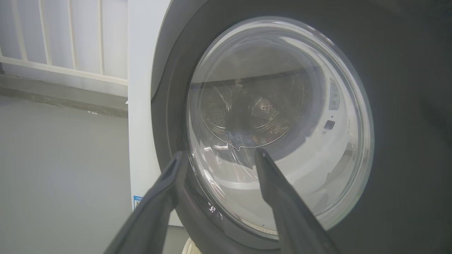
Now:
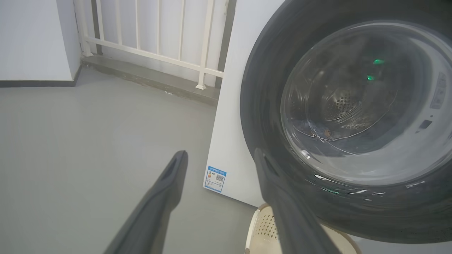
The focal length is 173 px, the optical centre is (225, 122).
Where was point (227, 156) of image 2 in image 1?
[152, 182]
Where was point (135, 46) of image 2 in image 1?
[44, 61]
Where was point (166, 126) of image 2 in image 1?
[88, 153]
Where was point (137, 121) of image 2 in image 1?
[48, 152]
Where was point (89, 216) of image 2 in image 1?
out of view
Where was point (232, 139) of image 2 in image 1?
[153, 162]
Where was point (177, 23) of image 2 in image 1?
[94, 34]
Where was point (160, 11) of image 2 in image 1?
[72, 22]
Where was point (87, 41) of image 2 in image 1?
out of view
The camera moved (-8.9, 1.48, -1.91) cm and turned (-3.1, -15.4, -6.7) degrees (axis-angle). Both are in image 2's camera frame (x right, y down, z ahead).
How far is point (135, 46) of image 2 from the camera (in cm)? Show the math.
Same point in image 1: (44, 61)
Lens distortion: too large to triangulate
Depth ≈ 119.5 cm
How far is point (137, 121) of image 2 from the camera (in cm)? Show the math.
Same point in image 1: (48, 152)
Lens distortion: too large to triangulate
Depth ≈ 91.1 cm
